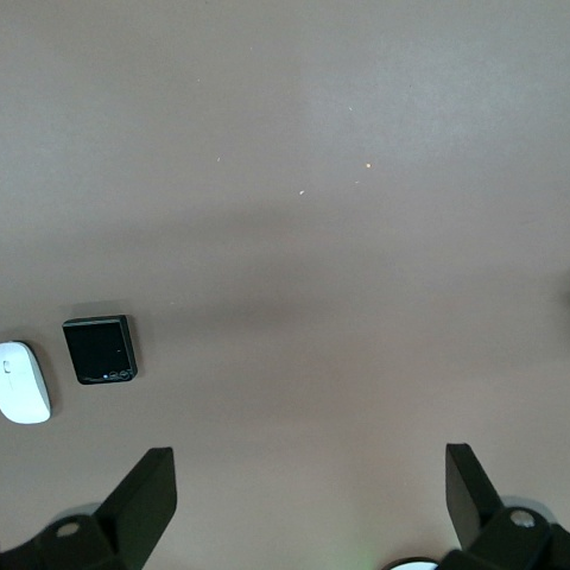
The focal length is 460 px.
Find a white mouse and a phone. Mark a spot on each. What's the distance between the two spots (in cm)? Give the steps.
White mouse: pixel (18, 386), depth: about 55.3 cm
Phone: pixel (99, 343), depth: about 54.9 cm
Gap in the image plane: about 11.5 cm
Depth gap = 55.3 - 54.9 = 0.4 cm
Straight-line distance = sqrt(gap in the image plane^2 + depth gap^2) = sqrt(11.5^2 + 0.4^2) = 11.5 cm
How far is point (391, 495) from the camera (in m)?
0.632
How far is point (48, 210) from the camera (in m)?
0.520
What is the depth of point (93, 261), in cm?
53.7
